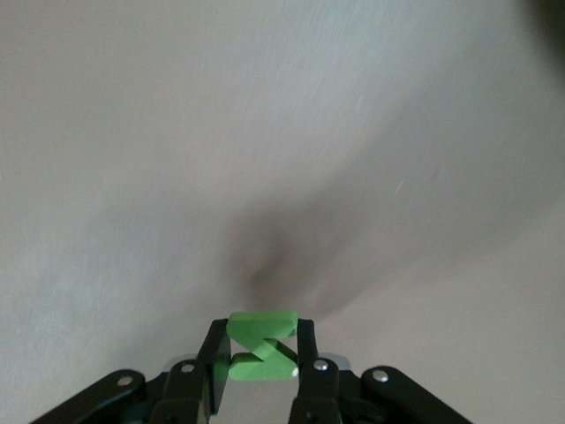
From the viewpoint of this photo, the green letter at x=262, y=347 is 14.9 cm away.
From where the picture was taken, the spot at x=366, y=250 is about 17.7 cm away.
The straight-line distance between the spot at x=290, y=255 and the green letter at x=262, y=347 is 4.7 cm.
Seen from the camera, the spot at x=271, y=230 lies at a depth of 17.3 cm.
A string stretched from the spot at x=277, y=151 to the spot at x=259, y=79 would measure 3.4 cm.
